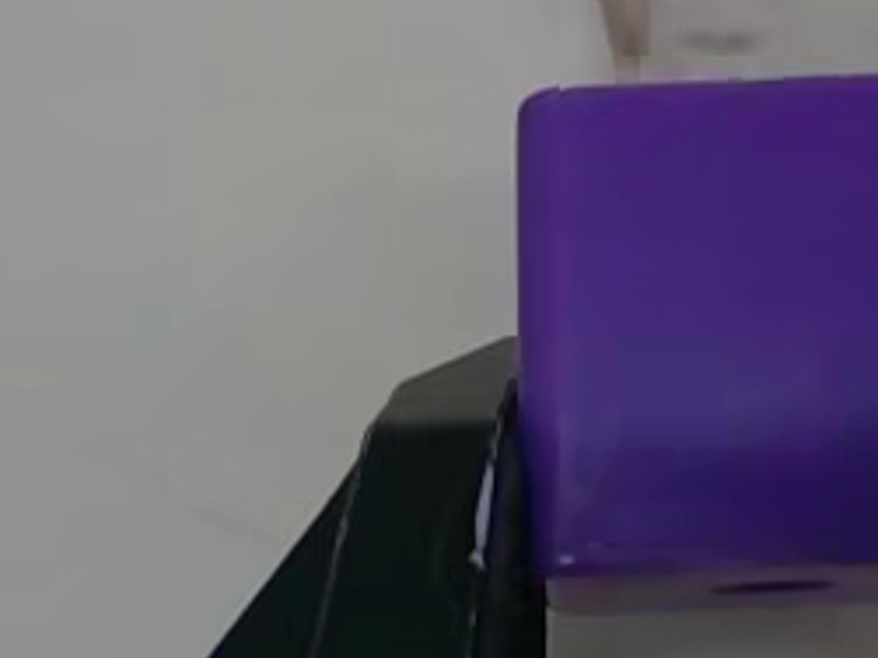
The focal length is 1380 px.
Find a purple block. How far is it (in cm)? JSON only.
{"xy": [774, 351], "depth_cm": 7.6}
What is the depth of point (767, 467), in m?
0.074
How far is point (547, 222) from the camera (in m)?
0.080
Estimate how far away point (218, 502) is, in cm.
10.8
